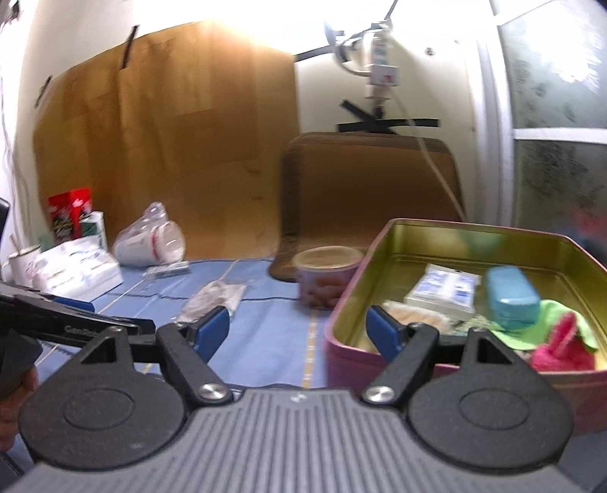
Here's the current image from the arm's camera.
- Can you tell me whether the spot at pixel <346, 180> or the spot at pixel <400, 272> is closer to the camera?
A) the spot at pixel <346, 180>
B) the spot at pixel <400, 272>
- B
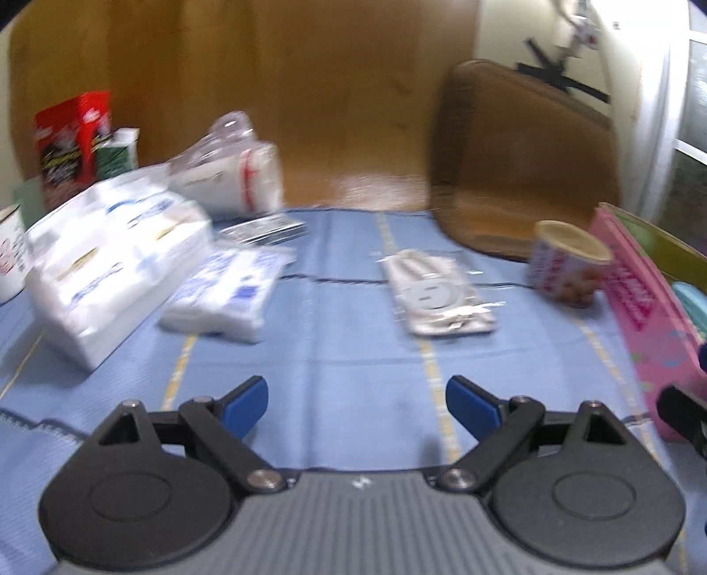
- Can you tell me whether the spot at pixel <260, 67> or the spot at pixel <472, 160> is closer to the camera?
A) the spot at pixel <472, 160>
B) the spot at pixel <260, 67>
- B
